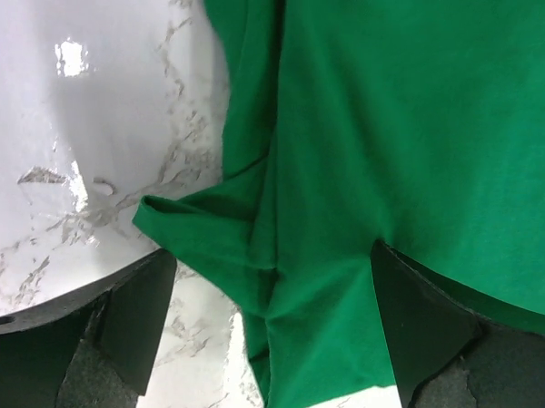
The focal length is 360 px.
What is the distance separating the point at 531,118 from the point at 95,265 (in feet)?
0.59

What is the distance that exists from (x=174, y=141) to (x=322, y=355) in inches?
4.35

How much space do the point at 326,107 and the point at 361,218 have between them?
4.4cm

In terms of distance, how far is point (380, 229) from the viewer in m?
0.14

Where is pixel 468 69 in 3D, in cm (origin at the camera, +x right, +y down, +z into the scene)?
(6.9, -4.7, 12.4)

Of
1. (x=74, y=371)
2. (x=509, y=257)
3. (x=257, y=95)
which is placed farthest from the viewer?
(x=509, y=257)

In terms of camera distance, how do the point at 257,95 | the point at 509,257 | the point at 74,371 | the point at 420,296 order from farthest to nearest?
the point at 509,257
the point at 257,95
the point at 420,296
the point at 74,371

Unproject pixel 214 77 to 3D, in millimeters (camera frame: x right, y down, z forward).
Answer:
(-20, -44, 126)

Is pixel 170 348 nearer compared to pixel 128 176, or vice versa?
pixel 128 176

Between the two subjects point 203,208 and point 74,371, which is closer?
point 74,371

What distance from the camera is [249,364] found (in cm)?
19.6

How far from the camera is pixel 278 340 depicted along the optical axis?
15.4 centimetres

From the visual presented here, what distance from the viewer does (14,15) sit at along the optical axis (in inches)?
4.07

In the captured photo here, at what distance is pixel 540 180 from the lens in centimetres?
14.4

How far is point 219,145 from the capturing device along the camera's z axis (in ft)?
0.45

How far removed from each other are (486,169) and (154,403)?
19.8 centimetres

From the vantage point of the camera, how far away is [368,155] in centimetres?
13.1

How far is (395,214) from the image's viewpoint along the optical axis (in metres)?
0.14

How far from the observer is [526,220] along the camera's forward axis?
5.91 inches

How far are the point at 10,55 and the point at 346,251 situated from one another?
0.425ft

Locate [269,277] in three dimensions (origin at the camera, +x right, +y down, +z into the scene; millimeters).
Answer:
(-1, 32, 152)
